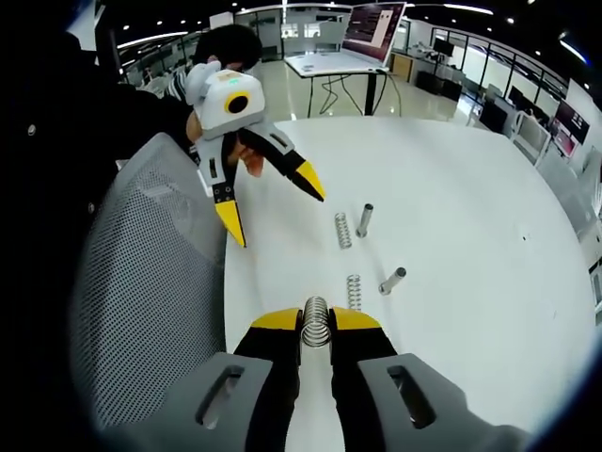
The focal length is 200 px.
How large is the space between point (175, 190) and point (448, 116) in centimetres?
389.0

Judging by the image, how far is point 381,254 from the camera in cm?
25.6

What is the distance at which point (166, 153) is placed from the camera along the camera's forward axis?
0.214m

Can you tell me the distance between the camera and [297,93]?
2.542 m

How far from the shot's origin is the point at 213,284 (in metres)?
0.254

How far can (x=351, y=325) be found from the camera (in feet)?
0.277

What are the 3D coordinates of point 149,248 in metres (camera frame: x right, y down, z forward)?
(-0.182, 0.029, 0.172)

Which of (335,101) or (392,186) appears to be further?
(335,101)

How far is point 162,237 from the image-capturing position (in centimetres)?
19.4

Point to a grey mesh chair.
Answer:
(151, 283)

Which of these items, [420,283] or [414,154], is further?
[414,154]

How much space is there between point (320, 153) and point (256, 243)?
0.238 m

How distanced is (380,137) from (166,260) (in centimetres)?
50.0

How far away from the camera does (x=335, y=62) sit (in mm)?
456

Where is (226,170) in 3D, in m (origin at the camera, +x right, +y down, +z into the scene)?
(-0.085, -0.054, 0.190)

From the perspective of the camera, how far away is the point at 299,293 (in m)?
0.230

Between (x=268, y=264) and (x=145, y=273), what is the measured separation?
159mm
